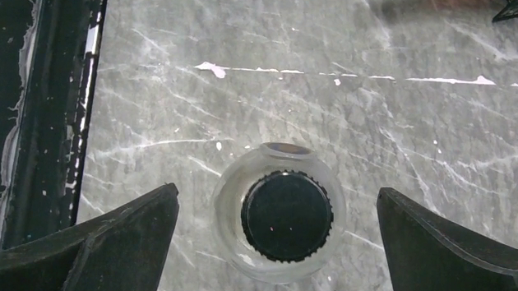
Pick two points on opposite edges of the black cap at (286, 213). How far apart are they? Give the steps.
Actual size ≈ 2.7 cm
Opposite edges: (286, 171), (286, 260)
Apparent size = 260 - 171 = 89 px
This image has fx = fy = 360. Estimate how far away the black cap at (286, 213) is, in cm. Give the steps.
Depth = focal length * actual size / apparent size = 360 * 2.7 / 89 = 10.9 cm
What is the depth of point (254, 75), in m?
0.381
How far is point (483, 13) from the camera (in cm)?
40.7
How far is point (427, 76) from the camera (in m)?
0.391
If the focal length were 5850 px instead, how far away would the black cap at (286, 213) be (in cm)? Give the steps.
Depth = focal length * actual size / apparent size = 5850 * 2.7 / 89 = 177.5 cm
